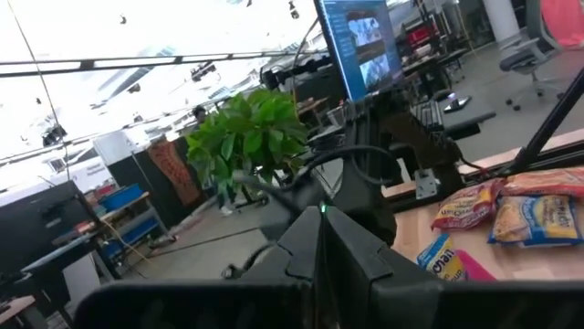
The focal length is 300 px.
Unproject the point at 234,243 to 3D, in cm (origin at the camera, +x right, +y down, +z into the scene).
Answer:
(-83.3, 104.0, 405.5)

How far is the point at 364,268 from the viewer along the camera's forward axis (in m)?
0.063

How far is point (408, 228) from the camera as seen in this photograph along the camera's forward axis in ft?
2.245

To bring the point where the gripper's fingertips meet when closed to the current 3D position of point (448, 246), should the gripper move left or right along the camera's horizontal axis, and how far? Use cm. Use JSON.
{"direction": "right", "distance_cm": 20.1}

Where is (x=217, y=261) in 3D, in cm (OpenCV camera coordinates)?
(-96.3, 117.4, 368.3)

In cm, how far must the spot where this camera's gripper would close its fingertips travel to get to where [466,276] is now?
37.3

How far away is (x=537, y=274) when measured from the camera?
0.418 m

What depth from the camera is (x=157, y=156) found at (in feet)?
18.649

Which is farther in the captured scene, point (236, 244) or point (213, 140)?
point (236, 244)

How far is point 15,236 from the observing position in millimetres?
2696

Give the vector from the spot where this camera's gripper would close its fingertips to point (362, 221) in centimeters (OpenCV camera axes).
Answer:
(6.7, 4.2, 22.6)

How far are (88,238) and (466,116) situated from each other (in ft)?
11.688

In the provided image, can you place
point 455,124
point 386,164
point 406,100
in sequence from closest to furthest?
point 386,164
point 406,100
point 455,124

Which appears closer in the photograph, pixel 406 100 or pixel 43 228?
pixel 406 100

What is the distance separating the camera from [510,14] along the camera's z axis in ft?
14.425

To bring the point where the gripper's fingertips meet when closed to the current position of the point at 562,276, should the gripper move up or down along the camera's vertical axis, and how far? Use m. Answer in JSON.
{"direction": "down", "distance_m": 0.129}

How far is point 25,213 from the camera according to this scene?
2.756 meters

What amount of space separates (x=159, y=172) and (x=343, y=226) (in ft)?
20.101

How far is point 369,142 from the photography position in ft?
1.305

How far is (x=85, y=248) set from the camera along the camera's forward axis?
3.055m

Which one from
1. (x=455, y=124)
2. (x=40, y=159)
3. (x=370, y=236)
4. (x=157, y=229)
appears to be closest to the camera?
(x=370, y=236)

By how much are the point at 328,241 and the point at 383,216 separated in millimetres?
258

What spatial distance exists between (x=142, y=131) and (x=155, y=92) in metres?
0.731

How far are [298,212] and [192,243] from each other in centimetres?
510.6

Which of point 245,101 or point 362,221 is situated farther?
point 245,101

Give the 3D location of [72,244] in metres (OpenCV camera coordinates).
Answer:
(-2.258, 0.779, 2.973)

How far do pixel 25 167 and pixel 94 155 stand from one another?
1.058m
